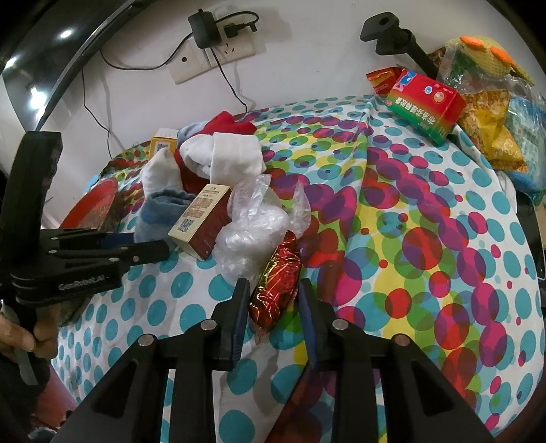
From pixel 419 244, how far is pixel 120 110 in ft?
1.986

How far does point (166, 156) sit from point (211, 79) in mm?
258

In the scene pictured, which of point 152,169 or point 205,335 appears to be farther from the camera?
point 152,169

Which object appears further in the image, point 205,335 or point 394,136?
point 394,136

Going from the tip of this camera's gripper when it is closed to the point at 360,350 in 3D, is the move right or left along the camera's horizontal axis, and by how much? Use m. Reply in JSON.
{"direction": "right", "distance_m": 0.030}

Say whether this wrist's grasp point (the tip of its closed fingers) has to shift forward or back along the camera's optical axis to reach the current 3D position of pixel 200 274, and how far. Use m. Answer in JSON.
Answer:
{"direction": "forward", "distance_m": 0.034}

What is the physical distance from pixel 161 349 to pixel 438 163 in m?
0.264

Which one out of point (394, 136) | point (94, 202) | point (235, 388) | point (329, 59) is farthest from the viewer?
point (94, 202)

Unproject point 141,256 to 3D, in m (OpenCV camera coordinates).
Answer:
(-0.110, 0.021, 0.152)

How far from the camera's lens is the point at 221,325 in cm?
7.9

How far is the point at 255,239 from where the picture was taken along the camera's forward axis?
0.432 feet

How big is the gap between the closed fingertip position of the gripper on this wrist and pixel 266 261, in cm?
1.9

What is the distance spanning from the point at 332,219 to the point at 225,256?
3.09 inches

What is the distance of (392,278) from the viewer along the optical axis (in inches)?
4.59

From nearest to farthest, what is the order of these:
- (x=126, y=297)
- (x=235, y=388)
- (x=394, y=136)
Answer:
(x=235, y=388), (x=126, y=297), (x=394, y=136)

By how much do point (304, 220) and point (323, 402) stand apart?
0.118m

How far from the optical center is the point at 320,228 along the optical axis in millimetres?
153

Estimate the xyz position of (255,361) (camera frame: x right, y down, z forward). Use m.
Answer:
(-0.010, 0.077, 0.107)

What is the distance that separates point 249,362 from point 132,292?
0.471 ft

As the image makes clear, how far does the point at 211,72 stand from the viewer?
30.1cm

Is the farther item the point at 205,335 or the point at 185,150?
the point at 185,150

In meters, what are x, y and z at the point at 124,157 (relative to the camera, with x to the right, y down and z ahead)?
(-0.366, -0.184, 0.402)

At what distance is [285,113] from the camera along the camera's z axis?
12.47 inches

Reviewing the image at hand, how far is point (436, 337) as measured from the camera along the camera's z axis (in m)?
0.084

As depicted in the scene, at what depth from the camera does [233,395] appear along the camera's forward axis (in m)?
0.097

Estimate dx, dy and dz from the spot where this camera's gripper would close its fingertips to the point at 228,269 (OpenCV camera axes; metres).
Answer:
(-0.029, -0.012, 0.004)

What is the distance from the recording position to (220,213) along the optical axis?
172 millimetres
